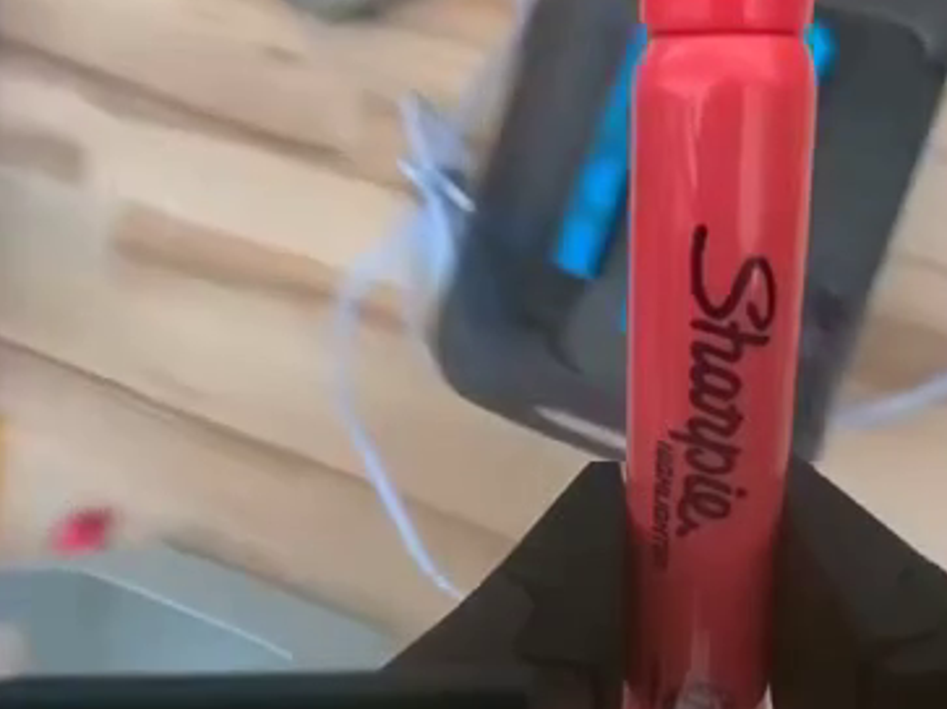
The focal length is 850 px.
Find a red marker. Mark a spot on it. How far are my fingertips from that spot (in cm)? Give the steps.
Where the fingertips would meet: pixel (680, 496), depth ≈ 10.9 cm
Red marker: pixel (723, 269), depth ≈ 8.0 cm
Forward = object depth - fingertip depth = 8.0 - 10.9 = -2.9 cm
Right of the fingertips ≈ 0.1 cm
Down from the fingertips ≈ -2.6 cm
Distance = √(forward² + right² + down²) = √((-2.9)² + 0.1² + (-2.6)²) = 3.9 cm
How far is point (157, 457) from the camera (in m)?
0.438
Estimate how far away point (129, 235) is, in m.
0.441
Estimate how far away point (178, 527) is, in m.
0.434
